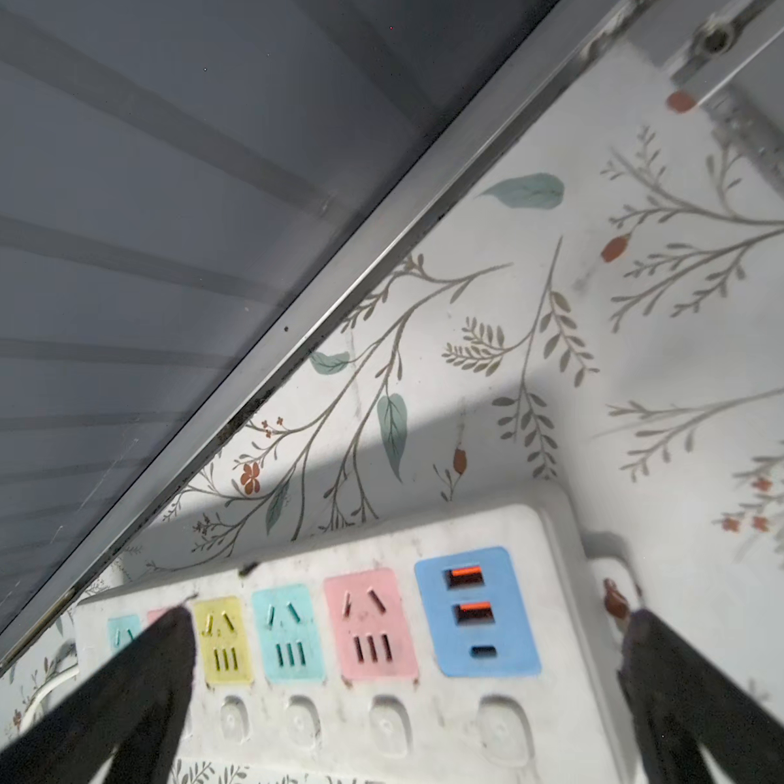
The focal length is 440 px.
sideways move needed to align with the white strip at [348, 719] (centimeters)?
2.1 cm to the left.
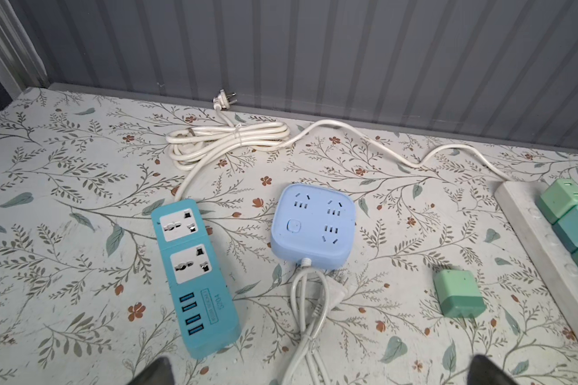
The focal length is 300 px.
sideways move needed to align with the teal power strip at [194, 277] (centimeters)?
12.1 cm to the left.
